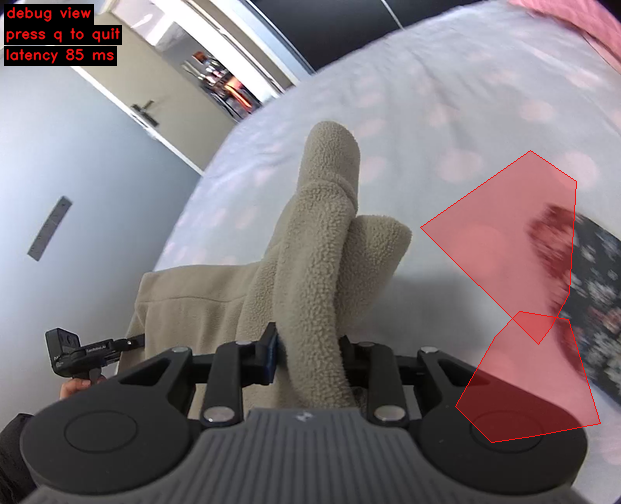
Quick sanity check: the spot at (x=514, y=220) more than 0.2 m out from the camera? Yep.
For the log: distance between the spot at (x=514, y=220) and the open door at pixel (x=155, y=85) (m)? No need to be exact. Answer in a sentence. The actual distance between the spot at (x=514, y=220) and the open door at pixel (x=155, y=85) is close to 2.4 m.
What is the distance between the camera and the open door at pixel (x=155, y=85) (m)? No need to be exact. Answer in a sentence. The distance between the lens and the open door at pixel (x=155, y=85) is 1.7 m.
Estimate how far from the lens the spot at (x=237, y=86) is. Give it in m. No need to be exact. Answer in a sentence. The distance between the lens and the spot at (x=237, y=86) is 3.2 m.
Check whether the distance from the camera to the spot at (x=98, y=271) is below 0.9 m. Nope.
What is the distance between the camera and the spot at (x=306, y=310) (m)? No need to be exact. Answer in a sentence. From the lens, the spot at (x=306, y=310) is about 0.1 m away.
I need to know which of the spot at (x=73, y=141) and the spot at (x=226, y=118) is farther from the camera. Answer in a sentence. Between the spot at (x=73, y=141) and the spot at (x=226, y=118), the more distant from the lens is the spot at (x=226, y=118).
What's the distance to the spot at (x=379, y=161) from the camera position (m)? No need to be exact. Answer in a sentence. The spot at (x=379, y=161) has a depth from the camera of 0.5 m.
